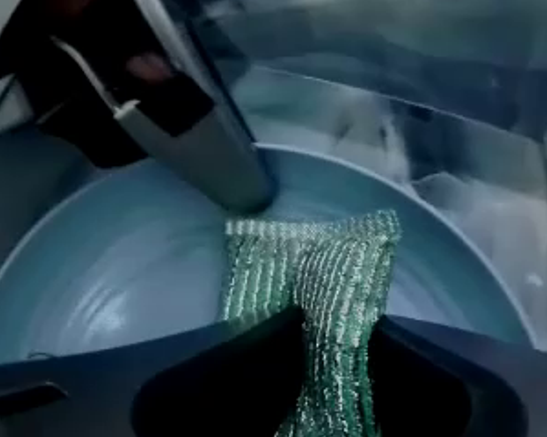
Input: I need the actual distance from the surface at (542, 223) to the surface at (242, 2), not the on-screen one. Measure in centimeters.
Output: approximately 24.9 cm
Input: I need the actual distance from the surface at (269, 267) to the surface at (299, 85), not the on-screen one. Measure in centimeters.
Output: approximately 14.3 cm
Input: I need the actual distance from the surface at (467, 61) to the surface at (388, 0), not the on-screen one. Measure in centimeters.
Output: approximately 6.3 cm
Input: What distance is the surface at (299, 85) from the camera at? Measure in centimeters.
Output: approximately 19.4 cm
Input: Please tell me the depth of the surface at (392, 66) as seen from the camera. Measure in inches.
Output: approximately 6.2 in
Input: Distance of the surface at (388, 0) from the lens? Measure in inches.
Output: approximately 4.7 in
